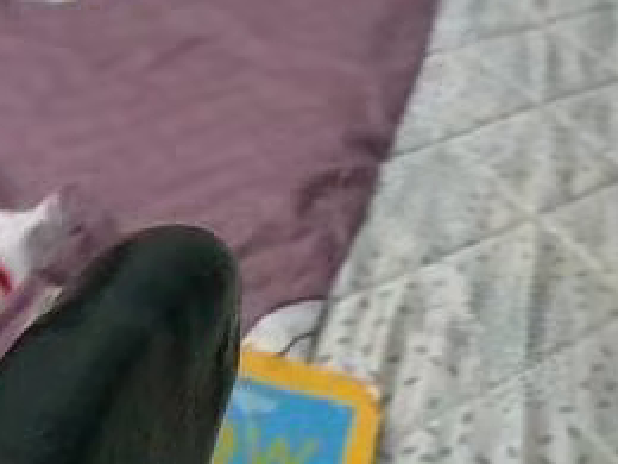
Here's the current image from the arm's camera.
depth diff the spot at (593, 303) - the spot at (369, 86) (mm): -126
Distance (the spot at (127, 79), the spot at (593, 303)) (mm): 352
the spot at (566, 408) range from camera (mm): 523
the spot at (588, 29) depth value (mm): 841
